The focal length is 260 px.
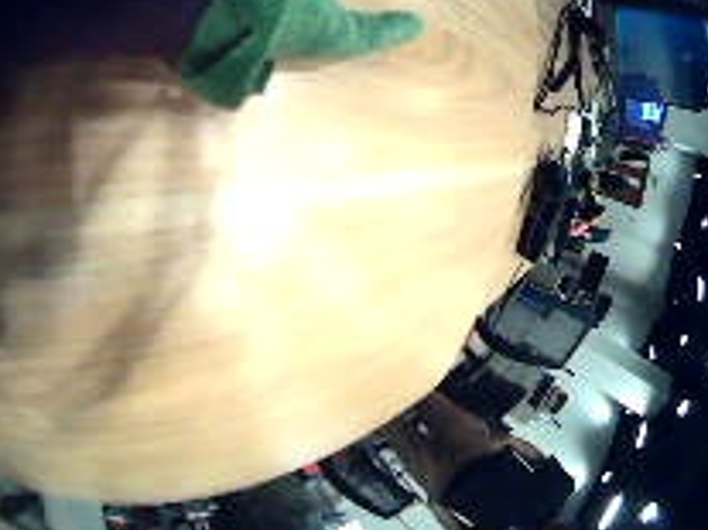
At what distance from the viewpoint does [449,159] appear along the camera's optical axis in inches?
5.32

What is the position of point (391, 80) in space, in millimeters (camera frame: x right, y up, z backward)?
(18, 74, -88)

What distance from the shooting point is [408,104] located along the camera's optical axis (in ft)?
0.326

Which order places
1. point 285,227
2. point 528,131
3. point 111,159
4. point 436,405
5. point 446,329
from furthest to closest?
point 436,405
point 446,329
point 528,131
point 285,227
point 111,159

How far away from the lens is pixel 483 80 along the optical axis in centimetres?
12.4

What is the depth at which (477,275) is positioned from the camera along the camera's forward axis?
0.246 meters

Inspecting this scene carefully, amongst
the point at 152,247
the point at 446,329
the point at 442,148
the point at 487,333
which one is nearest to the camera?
the point at 152,247

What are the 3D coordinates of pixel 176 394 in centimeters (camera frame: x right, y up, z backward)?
(-8.4, -7.2, -10.8)

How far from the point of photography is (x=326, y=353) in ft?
0.512

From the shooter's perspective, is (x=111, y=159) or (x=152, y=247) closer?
(x=111, y=159)

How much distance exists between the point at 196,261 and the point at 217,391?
0.269 feet

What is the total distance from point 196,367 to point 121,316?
0.145 ft

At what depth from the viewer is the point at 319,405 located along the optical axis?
0.625 feet

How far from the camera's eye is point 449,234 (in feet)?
0.567

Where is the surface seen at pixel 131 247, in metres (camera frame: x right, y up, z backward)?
(-0.071, 0.001, -0.065)

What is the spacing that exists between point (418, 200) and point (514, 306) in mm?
4643

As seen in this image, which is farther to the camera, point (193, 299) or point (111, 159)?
point (193, 299)

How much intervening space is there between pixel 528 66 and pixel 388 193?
0.191 m

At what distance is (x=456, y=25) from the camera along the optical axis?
9.2 centimetres

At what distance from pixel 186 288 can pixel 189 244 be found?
1.9 cm

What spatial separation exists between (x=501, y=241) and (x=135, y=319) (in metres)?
0.292

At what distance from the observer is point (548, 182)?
14.64 inches

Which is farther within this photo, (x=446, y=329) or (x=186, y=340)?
(x=446, y=329)
